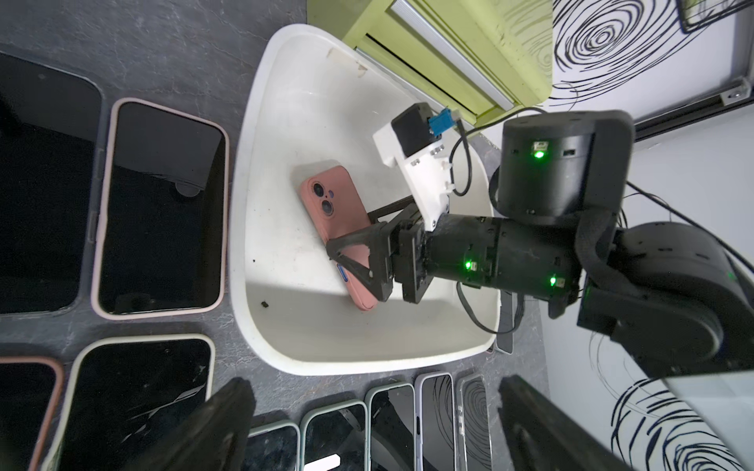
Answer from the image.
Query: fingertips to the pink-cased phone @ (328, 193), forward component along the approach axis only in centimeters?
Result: Counting only the direction the gripper points, the pink-cased phone @ (328, 193) is ahead of the jaw tips by 20 cm.
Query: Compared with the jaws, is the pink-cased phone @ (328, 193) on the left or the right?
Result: The pink-cased phone @ (328, 193) lies to the gripper's left.
